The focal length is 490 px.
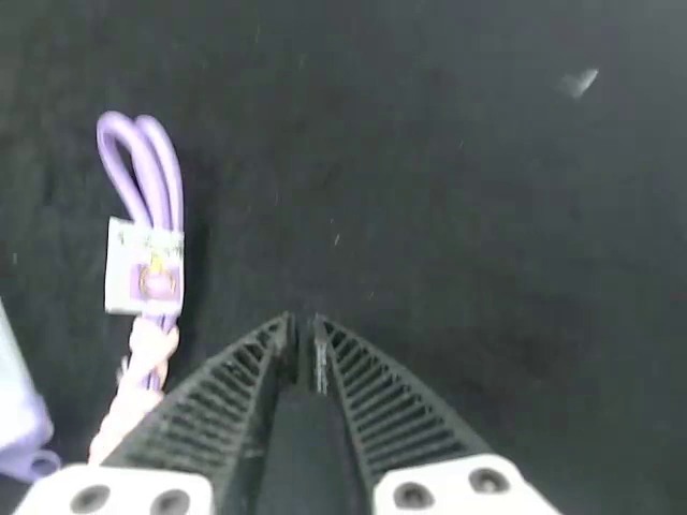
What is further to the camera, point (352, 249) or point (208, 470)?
point (352, 249)

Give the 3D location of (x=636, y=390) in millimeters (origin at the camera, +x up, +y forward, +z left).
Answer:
(-61, 216, -132)

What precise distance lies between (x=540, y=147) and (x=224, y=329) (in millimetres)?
188

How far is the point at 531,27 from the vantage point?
0.297 m

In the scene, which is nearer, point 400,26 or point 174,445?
point 174,445

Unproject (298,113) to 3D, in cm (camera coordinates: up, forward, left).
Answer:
(6.7, 23.7, 1.9)

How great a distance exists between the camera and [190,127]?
22.1 cm

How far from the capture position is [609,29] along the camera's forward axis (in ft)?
1.029

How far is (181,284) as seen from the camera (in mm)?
178

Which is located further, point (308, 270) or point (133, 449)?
point (308, 270)

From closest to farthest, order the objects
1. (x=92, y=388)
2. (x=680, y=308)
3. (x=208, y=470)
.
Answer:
(x=208, y=470), (x=92, y=388), (x=680, y=308)

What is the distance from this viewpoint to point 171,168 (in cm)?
18.7

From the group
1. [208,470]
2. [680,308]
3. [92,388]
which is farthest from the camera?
[680,308]

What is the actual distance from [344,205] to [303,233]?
2.4 cm

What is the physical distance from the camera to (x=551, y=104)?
0.274 metres

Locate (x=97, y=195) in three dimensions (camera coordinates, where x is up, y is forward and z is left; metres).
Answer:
(0.023, 0.199, 0.098)

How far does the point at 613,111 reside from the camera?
0.934 feet

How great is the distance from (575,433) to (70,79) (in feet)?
0.874

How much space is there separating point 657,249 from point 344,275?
16.8cm

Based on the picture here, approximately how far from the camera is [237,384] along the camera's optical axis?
100mm

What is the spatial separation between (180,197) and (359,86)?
0.115 m

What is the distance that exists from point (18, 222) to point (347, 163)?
13.8cm

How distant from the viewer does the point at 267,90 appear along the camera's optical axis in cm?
23.9
